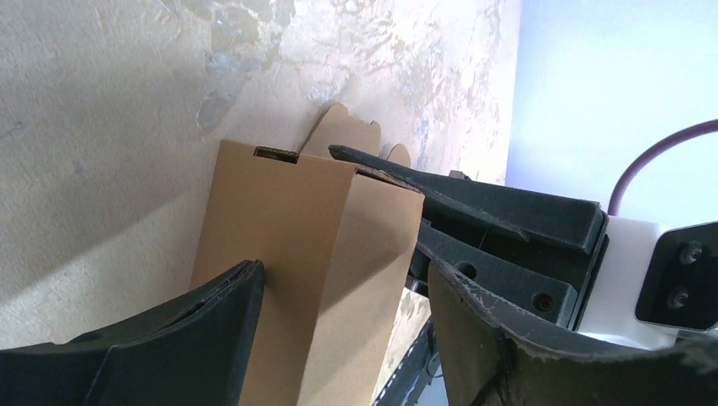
Please report the distance between the lens and the surface at (x=363, y=161). Tell me briefly. -> 17.2 centimeters, roughly.
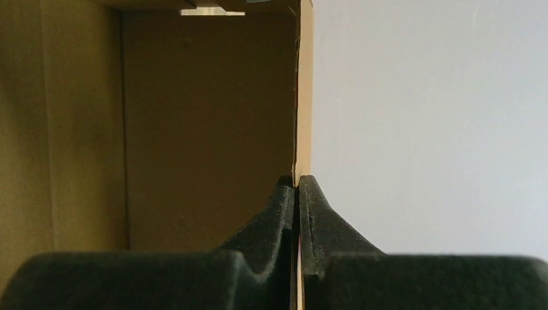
Please report the distance between the lens and the surface at (x=278, y=72). Tell me briefly. -> 17.7 centimeters, roughly.
